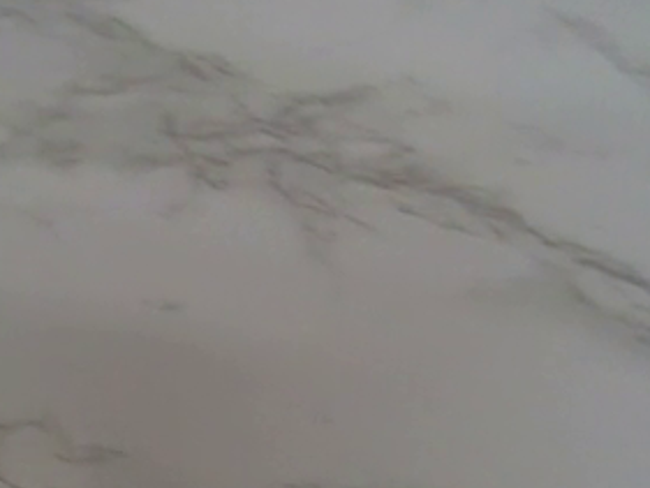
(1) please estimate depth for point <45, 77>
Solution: 12.9 in
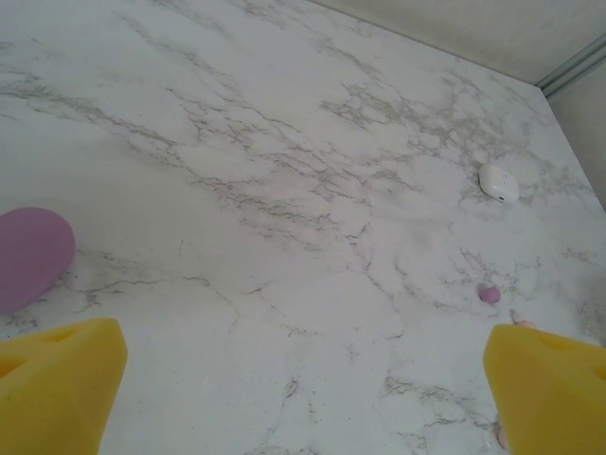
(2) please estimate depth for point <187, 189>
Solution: 10.9 in
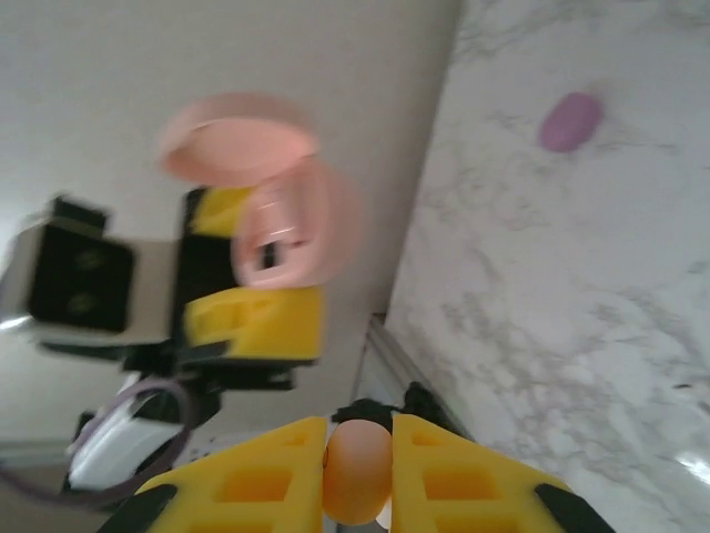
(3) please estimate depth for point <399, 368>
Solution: 28.1 in
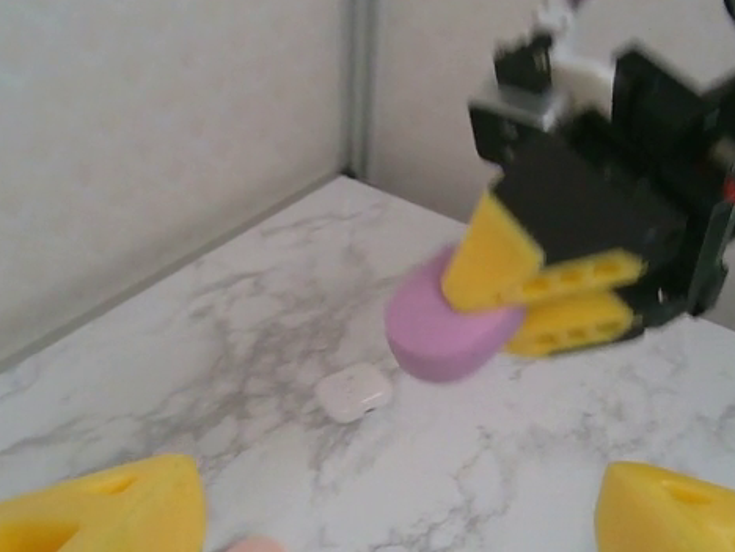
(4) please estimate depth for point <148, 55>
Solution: 21.8 in
